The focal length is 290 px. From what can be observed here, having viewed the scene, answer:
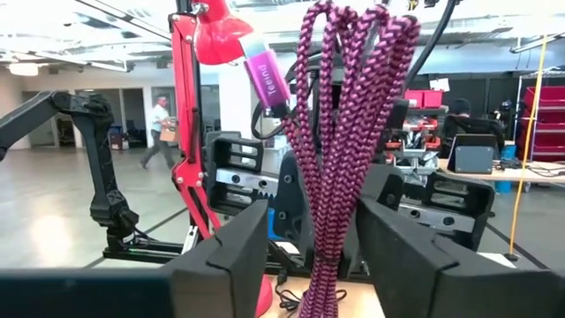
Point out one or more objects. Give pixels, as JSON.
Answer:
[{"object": "plug", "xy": [263, 78]}]

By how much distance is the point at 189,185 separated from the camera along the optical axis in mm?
460

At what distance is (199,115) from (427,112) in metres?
2.004

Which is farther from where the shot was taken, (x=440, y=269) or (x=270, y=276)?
(x=270, y=276)

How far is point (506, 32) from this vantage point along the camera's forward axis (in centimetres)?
426.7

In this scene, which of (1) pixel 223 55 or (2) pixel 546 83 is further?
(2) pixel 546 83

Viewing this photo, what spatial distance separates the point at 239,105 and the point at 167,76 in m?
1.423

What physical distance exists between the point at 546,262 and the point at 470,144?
1242 millimetres

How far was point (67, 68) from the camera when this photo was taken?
17.098ft

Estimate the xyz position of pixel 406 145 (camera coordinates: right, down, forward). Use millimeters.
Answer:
(903, -113, 2088)

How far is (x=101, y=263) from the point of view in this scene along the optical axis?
225.0cm

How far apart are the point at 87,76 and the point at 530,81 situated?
732.6 centimetres

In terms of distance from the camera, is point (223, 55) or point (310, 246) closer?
point (310, 246)

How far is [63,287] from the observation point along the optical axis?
3.5 cm

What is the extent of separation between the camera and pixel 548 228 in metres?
2.838

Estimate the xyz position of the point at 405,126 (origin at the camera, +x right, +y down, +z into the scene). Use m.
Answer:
(0.894, -0.248, 2.082)

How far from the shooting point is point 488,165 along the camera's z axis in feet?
6.356

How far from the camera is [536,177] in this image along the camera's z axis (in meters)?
1.830
